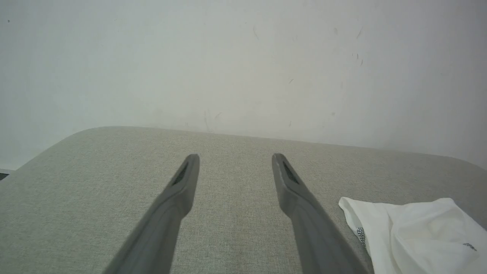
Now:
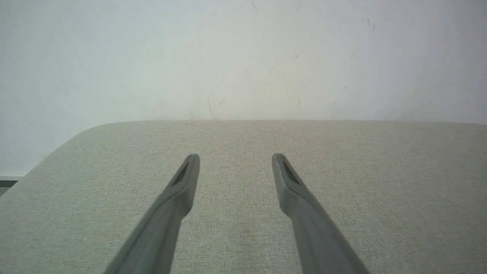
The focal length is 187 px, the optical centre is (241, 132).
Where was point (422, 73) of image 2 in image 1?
[405, 107]
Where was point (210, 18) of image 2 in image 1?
[214, 39]
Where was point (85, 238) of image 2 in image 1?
[74, 234]
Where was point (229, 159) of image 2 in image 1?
[218, 172]
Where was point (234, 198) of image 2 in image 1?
[219, 208]
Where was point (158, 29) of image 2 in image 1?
[165, 44]
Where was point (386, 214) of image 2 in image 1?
[356, 234]
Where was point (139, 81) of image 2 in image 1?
[140, 89]
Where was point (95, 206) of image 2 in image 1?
[86, 204]
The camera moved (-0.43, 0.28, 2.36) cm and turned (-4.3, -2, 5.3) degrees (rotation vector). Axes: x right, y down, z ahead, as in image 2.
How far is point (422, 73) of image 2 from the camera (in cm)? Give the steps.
Same point in image 1: (405, 107)
Lens distortion: too large to triangulate
Estimated depth: about 51.7 cm
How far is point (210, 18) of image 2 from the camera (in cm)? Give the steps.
Same point in image 1: (214, 39)
Lens distortion: small
Corrected for the turn = (214, 39) rotated by (4.3, 2, -5.3) degrees = (210, 24)
Disparity in y = 24 - 18 = 6 px, too small to triangulate
Estimated depth: about 43.8 cm
